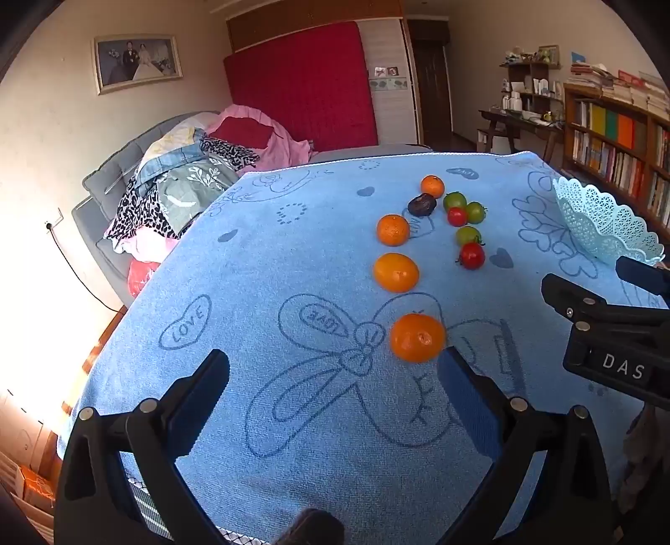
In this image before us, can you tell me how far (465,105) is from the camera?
131.95 inches

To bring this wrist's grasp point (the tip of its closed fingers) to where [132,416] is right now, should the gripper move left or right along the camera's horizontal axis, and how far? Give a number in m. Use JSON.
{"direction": "left", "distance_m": 0.061}

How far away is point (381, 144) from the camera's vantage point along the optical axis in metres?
3.065

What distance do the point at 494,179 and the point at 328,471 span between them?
0.519 metres

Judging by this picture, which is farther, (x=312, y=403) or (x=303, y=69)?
(x=303, y=69)

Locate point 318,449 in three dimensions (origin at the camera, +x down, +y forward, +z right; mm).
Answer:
(117, 147, -9)

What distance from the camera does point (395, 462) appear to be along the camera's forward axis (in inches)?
5.20

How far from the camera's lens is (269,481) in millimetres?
130

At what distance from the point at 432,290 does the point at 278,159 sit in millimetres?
1652

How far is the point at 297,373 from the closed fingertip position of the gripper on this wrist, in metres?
0.082

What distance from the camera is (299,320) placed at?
0.776 feet

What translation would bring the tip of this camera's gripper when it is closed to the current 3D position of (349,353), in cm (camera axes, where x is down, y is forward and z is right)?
(2.8, 7.4, 1.5)

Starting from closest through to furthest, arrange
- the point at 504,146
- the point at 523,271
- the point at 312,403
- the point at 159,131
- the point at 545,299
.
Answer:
the point at 545,299 → the point at 312,403 → the point at 523,271 → the point at 159,131 → the point at 504,146

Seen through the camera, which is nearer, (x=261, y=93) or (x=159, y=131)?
(x=159, y=131)

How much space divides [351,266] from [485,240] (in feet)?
0.569

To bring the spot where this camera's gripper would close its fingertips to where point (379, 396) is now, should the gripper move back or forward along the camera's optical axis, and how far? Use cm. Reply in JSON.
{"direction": "forward", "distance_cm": 4.1}

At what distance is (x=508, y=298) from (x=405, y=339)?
5.06 inches

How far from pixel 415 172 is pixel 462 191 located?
125 mm

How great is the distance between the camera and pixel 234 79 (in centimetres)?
251.6

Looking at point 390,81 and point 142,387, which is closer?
point 142,387

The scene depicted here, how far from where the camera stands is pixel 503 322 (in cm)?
19.4

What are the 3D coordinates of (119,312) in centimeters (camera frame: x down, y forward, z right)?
(25.1, 136.2, -151.7)

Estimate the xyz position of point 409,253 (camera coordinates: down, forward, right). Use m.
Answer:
(-0.027, 0.287, 0.089)

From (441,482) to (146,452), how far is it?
16.1 cm

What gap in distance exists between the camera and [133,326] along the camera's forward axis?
0.257m

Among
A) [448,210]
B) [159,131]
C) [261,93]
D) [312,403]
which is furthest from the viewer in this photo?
[261,93]

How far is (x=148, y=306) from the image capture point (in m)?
0.282
